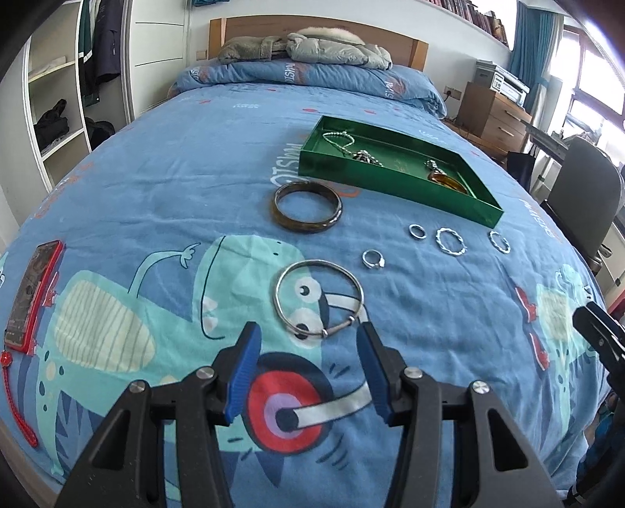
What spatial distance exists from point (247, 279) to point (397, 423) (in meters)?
0.151

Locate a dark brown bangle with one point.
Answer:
[309, 228]

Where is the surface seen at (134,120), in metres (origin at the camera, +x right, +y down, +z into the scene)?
(-0.644, -0.524, 0.588)

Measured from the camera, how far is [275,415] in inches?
5.07

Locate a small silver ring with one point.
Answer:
[367,258]

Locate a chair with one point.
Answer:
(582, 187)

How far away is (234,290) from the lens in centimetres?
17.9

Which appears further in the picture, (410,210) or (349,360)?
(410,210)

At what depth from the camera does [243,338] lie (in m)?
0.101

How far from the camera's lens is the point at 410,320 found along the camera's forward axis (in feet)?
0.586

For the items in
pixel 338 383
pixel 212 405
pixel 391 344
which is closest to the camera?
pixel 212 405

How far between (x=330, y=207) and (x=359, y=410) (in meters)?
0.196

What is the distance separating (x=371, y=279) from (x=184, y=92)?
1321mm

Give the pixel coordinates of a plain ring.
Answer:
(413, 229)

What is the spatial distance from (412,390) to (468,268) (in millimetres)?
206

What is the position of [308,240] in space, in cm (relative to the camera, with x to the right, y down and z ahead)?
(-0.1, -2.1, 22.1)

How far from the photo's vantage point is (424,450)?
0.042m

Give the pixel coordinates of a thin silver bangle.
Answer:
[278,293]

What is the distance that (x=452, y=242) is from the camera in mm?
241

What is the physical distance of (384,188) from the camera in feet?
0.921

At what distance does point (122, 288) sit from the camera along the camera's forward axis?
0.164 m

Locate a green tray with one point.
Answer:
[391,183]

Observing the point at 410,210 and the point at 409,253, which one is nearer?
the point at 409,253
